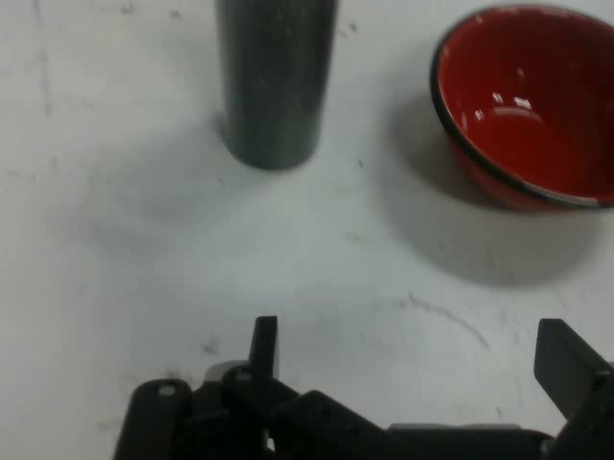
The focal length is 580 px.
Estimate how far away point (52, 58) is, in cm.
39.9
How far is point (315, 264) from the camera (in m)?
0.34
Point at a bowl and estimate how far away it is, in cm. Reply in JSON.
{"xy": [528, 105], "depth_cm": 40.6}
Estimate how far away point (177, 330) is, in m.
0.32
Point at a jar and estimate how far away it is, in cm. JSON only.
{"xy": [276, 80], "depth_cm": 30.3}
